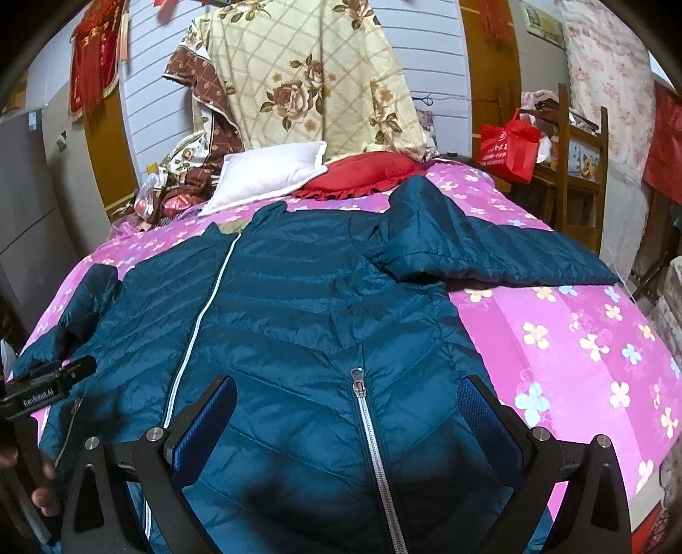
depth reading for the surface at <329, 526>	4.6 inches.
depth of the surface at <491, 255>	12.2 inches.
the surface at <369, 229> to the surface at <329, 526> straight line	15.3 inches.
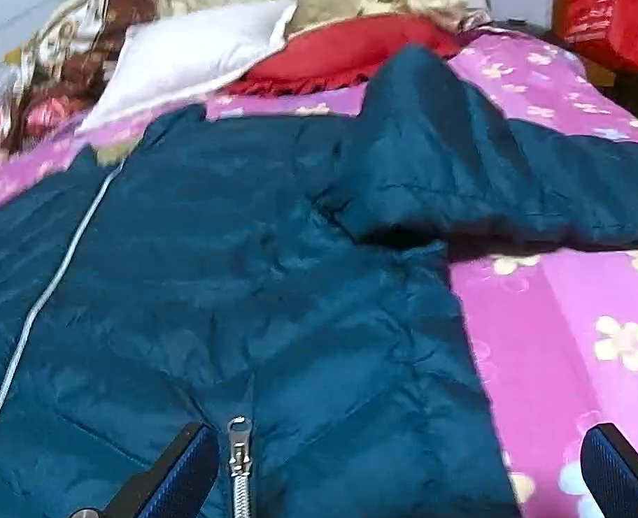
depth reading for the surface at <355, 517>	5.3 inches.
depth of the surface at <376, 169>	10.2 inches.
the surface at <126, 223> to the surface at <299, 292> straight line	7.9 inches.
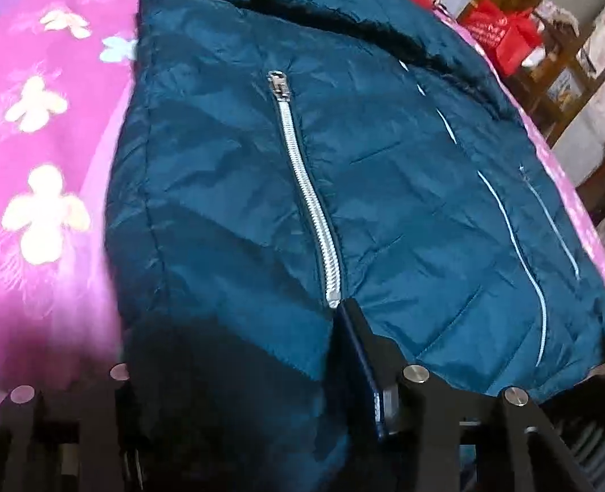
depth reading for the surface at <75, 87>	5.7 inches.
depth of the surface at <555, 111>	48.7 inches.
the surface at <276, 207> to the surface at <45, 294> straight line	3.8 inches.
